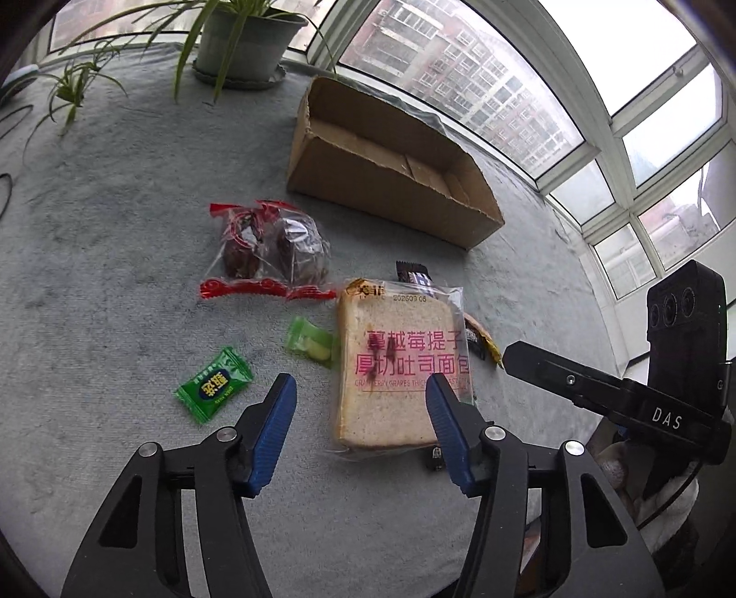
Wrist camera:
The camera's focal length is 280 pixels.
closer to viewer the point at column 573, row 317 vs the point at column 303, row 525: point at column 303, row 525
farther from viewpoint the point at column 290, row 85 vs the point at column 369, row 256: point at column 290, row 85
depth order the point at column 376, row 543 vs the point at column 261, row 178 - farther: point at column 261, row 178
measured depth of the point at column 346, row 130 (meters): 0.33
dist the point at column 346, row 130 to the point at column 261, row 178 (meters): 0.17
